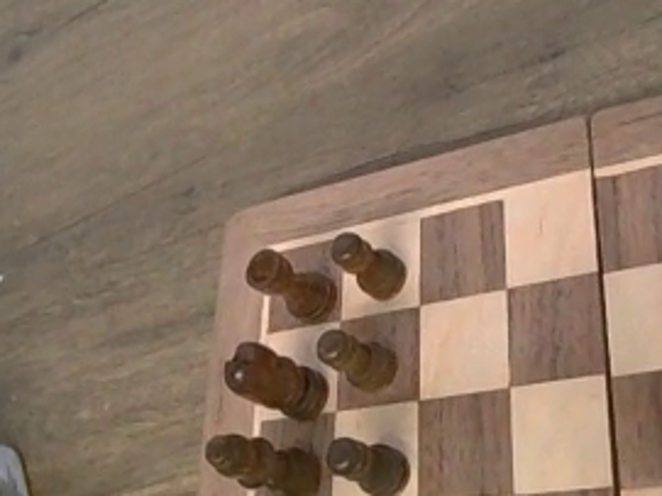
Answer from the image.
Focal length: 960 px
Based on this photo, what's the distance between the spot at column 348, row 8 and the spot at column 467, row 252, in cm? Roughly is fine. Use a full sentence.
Answer:
The 3D distance between the spot at column 348, row 8 and the spot at column 467, row 252 comes to 16 centimetres.
From the spot at column 599, row 140, how far is the spot at column 318, row 233, in cm? Roughly is fine. Use a full sentence.
Answer:
Measured in 3D, the distance from the spot at column 599, row 140 to the spot at column 318, row 233 is 10 centimetres.
Along the viewing direction, how far away is the spot at column 467, row 252, in cm? Roughly is fine. Use a full sentence.
Answer:
Seen from the camera, the spot at column 467, row 252 lies at a depth of 30 centimetres.
For this image, determine the depth of the spot at column 120, row 494. (in cm) Roughly is fine. Use a full sentence.
Answer:
The distance between the camera and the spot at column 120, row 494 comes out to 38 centimetres.
Estimate the camera's range to the spot at column 72, row 311. (in cm) Roughly is fine. Use a full sentence.
Answer:
The spot at column 72, row 311 appears at a camera distance of 43 centimetres.
